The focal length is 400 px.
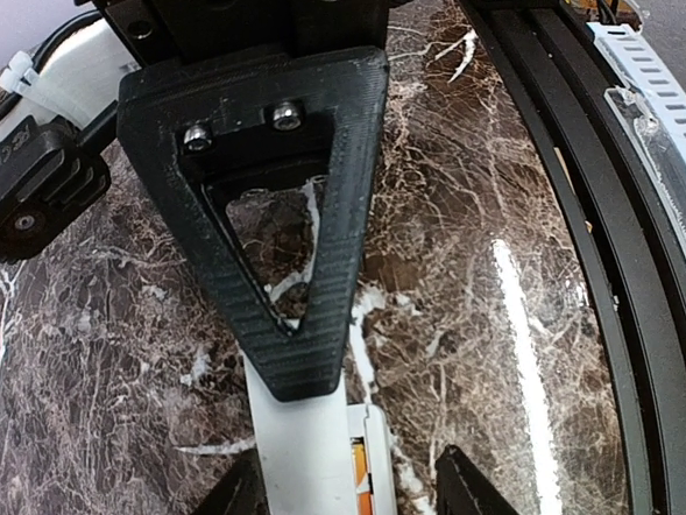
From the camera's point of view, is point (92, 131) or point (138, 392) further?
point (138, 392)

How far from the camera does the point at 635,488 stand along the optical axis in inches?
4.26

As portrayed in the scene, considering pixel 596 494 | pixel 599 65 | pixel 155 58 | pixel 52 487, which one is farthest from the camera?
pixel 599 65

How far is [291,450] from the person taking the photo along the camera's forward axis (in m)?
0.09

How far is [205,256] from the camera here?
0.09 m

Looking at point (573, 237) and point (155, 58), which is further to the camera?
point (573, 237)

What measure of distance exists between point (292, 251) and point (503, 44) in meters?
0.18

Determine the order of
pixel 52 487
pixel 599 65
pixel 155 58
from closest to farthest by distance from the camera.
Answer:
pixel 155 58
pixel 52 487
pixel 599 65

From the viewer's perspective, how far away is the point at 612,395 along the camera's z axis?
0.13 metres

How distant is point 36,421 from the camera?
16.3 cm

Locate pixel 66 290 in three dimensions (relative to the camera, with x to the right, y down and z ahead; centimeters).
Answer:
(-16.1, 2.0, 19.4)

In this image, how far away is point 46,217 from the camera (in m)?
0.11

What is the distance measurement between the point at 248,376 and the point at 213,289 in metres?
0.02

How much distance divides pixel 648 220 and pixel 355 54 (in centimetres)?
16.1

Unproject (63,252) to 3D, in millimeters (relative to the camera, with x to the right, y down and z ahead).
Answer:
(-174, -3, 207)

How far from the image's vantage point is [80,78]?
9.4cm

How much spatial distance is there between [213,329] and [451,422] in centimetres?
10.6

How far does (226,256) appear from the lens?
0.09 metres

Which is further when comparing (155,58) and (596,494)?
(596,494)

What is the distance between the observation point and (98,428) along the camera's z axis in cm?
15.7

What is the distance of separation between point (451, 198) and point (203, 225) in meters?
0.12

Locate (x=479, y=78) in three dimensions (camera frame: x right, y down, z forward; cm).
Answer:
(7.7, -10.1, 20.2)

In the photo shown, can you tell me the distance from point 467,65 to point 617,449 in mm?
210
